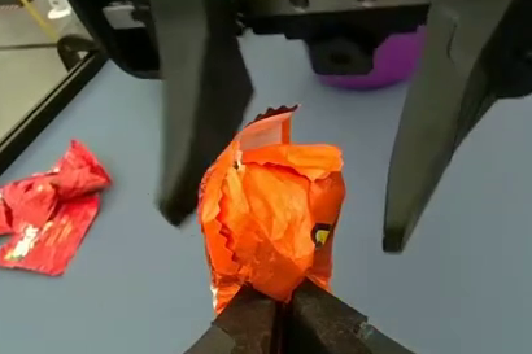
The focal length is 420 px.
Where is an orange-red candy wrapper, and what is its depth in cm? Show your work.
Pixel: (271, 197)
Endpoints: (258, 118), (289, 301)
Size in the image = √((289 - 258)² + (301 - 118)²) = 186 px
Physical size ≈ 4.1 cm
Distance = focal length × physical size / size in the image = 420 × 4.1 / 186 = 9.3 cm
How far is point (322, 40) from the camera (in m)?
0.15
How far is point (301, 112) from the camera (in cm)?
41.0
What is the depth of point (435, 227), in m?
0.29
